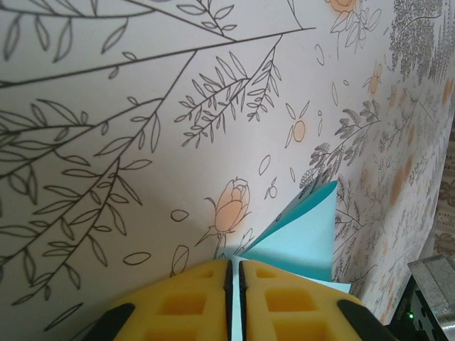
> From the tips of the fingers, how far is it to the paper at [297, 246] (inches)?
1.8in
